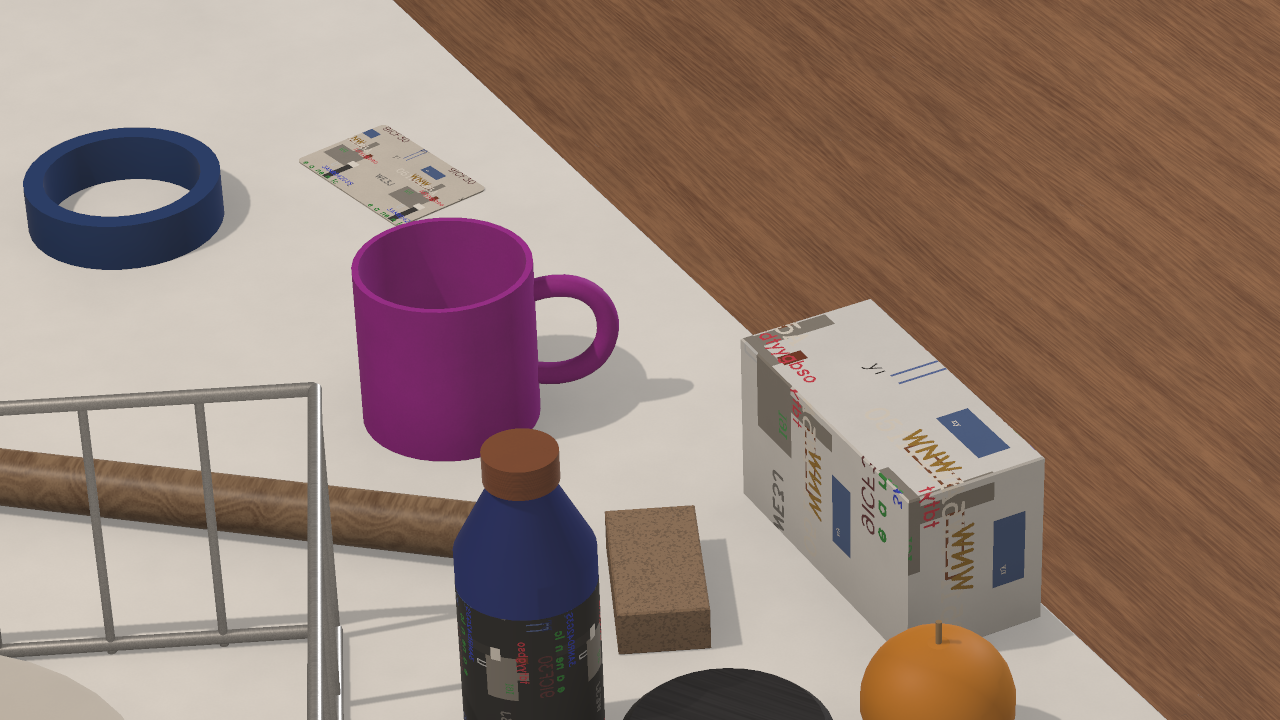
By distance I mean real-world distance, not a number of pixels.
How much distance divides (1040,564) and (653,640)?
16.2cm

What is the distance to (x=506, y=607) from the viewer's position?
1.572 m

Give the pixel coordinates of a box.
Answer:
[657,580]

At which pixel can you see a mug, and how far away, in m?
(459, 335), 1.787 m

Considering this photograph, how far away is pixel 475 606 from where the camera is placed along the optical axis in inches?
62.19

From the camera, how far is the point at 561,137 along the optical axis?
3.431 metres

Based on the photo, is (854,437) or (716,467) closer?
(854,437)

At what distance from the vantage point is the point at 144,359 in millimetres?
1900

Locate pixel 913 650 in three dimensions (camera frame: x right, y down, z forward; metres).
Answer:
(0.106, 0.113, 1.605)

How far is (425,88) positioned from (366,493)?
0.400 metres

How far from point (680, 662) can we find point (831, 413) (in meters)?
0.120

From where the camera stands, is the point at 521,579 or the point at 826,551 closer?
the point at 521,579

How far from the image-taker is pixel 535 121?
345.5cm

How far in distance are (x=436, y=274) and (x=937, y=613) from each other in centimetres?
31.1

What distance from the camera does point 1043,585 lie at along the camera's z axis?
9.459 ft

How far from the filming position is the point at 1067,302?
3.192 meters

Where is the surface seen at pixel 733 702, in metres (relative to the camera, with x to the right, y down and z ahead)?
(0.037, 0.134, 1.614)

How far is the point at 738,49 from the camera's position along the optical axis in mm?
3549

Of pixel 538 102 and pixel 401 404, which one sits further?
pixel 538 102
